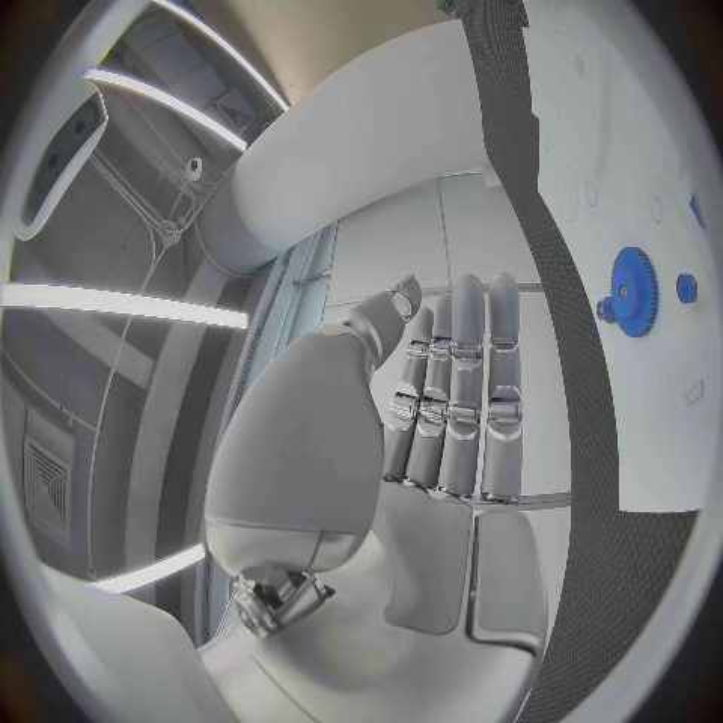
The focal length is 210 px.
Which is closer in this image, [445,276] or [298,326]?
[445,276]

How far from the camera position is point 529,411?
0.736 meters

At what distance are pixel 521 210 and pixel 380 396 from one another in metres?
0.858

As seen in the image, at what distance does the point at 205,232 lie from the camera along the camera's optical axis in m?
1.591

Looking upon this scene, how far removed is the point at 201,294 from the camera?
165.9cm

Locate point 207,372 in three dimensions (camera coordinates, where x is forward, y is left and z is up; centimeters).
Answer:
(163.8, 151.4, -6.7)

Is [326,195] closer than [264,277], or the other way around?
[326,195]

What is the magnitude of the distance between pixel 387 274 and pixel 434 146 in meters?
0.728

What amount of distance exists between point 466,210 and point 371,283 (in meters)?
0.809

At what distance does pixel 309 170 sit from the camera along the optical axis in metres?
1.155

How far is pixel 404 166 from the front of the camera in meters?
1.058

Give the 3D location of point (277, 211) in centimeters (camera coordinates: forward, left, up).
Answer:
(142.0, 70.9, 99.8)

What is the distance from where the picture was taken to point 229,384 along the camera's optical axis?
1.555 m

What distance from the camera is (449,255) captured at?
1141mm

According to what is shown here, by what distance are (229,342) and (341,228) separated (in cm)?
143.4

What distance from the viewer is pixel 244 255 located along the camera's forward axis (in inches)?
70.36

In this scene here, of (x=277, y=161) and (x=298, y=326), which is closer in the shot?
(x=277, y=161)
